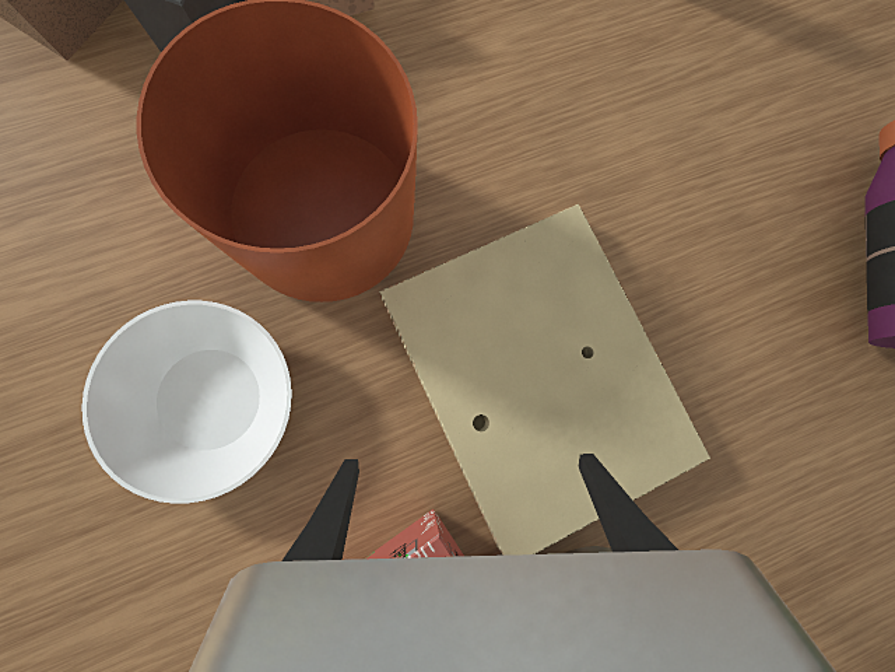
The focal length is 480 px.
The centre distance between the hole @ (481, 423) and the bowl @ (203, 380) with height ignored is 122 mm.
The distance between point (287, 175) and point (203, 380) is 104 mm.
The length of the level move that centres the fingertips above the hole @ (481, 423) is 16 mm.
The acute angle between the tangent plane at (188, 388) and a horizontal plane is 0°.
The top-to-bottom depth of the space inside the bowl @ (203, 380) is 20 mm.
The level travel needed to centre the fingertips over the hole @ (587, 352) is 75 mm.
